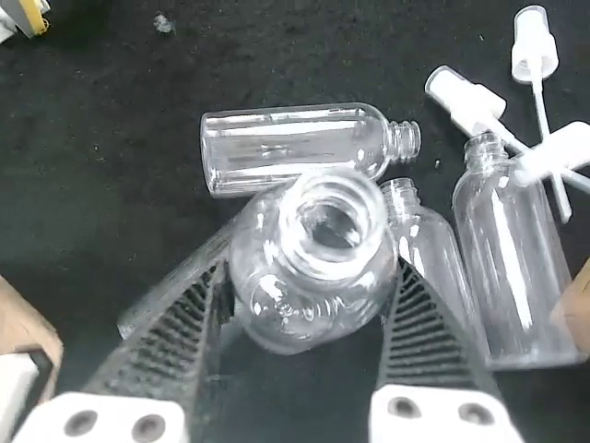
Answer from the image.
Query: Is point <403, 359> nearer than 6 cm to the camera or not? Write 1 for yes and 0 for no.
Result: 0
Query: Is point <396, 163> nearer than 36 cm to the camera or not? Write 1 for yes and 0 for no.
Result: 1
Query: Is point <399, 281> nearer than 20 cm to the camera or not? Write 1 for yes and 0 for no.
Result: 1
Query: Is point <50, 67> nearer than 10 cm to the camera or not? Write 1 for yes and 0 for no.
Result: 0
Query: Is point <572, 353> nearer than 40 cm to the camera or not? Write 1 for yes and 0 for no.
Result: 1
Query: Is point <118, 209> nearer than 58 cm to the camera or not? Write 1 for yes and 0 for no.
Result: 1
